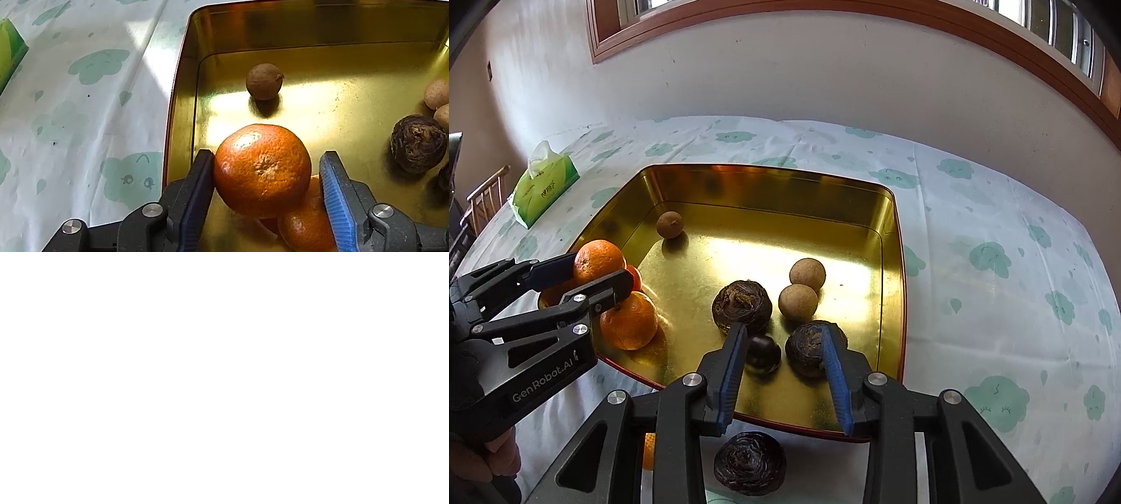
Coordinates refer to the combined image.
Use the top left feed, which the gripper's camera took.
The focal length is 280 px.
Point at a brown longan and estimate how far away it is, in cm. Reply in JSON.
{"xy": [263, 81], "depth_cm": 18.5}
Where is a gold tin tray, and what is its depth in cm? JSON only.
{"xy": [355, 24], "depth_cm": 22.1}
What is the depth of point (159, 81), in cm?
21.5
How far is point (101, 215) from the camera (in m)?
0.14
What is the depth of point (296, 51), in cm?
23.2
